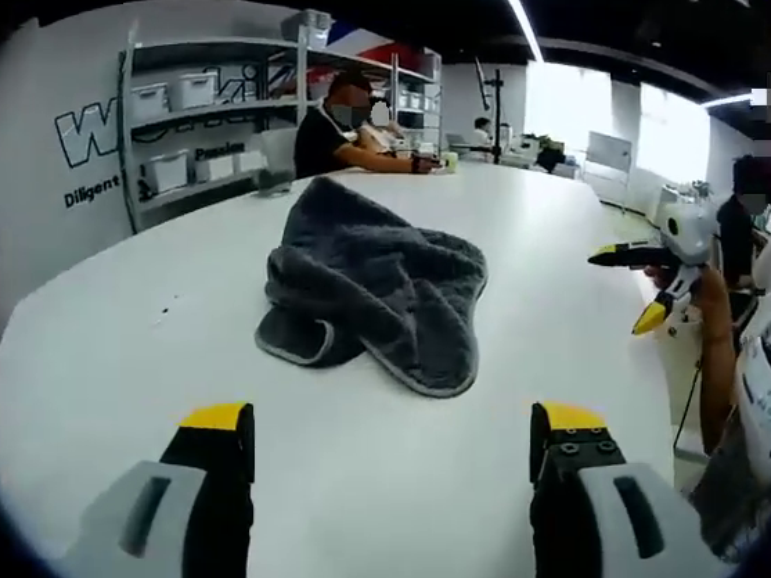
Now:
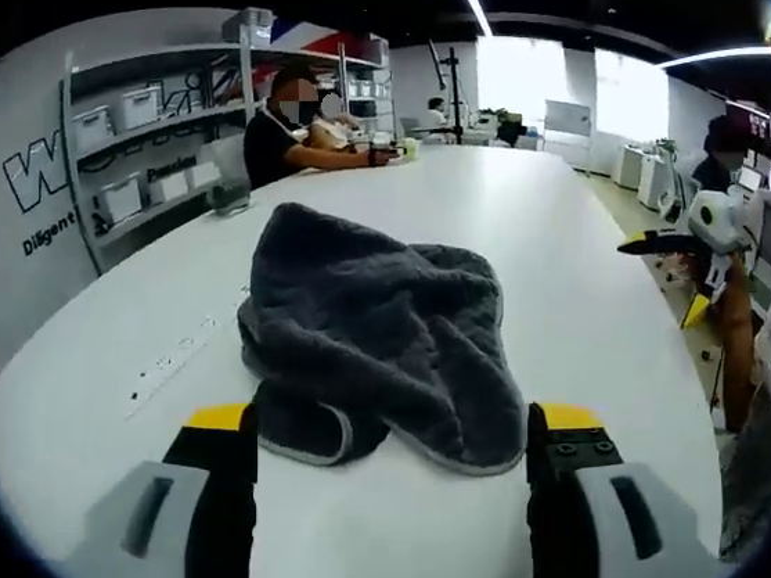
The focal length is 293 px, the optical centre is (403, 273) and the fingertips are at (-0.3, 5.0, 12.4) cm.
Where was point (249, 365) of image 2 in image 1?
[269, 293]
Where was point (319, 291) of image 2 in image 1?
[333, 242]
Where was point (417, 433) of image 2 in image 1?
[382, 347]
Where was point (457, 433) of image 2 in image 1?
[413, 353]
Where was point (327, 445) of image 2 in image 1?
[310, 348]
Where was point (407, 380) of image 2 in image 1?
[385, 308]
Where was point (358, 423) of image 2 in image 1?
[340, 336]
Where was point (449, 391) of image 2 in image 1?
[416, 327]
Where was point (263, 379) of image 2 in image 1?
[277, 301]
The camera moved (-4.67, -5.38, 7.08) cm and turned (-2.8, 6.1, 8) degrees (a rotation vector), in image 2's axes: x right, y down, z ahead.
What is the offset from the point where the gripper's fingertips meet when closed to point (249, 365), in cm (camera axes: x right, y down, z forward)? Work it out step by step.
In image 1: (269, 293)
Lens distortion: too large to triangulate
Estimated depth ≈ 23.7 cm
Right of the camera ≈ -14.4 cm
Down from the camera ≈ 8.6 cm
From the fingertips = (right, down, depth) - fingertips = (-14.4, 8.6, 23.7) - (-0.3, 5.0, 12.4) = (-14.1, 3.6, 11.3) cm
Between the fingers? no
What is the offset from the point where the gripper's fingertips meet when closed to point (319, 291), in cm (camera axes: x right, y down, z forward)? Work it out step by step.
In image 1: (333, 242)
Lens distortion: small
With the camera's turn undone = (333, 242) rotated by (2.8, -6.1, -8) degrees = (294, 239)
Shift in y = 239 - 291 = -52 px
Pixels from centre = 239 - 273 = -34 px
Depth = (focal length × move down - pixels from centre × move ahead) / shift = (293 × (-5.38) - (-34) × 7.08) / (-52) = (-1576.34 - (-240.72)) / (-52) = -1335.62 / (-52) = 25.7 cm
Right of the camera ≈ -7.7 cm
Down from the camera ≈ 1.7 cm
From the fingertips = (right, down, depth) - fingertips = (-7.7, 1.7, 25.7) - (-0.3, 5.0, 12.4) = (-7.4, -3.3, 13.3) cm
Between the fingers? no
